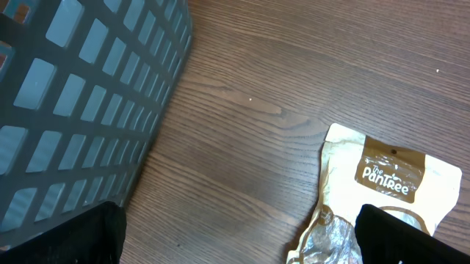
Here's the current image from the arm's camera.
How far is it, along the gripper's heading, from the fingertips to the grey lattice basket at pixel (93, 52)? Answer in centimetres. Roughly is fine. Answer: 9 cm
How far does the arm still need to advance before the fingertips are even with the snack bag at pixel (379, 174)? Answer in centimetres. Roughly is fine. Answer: 15 cm
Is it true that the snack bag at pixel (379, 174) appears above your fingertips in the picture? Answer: yes
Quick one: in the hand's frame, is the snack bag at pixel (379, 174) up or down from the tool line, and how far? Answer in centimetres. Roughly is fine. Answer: 9 cm down
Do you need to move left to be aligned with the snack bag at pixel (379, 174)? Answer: no
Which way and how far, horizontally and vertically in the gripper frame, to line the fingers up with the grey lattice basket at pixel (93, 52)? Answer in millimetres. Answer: 91 mm left; 51 mm up
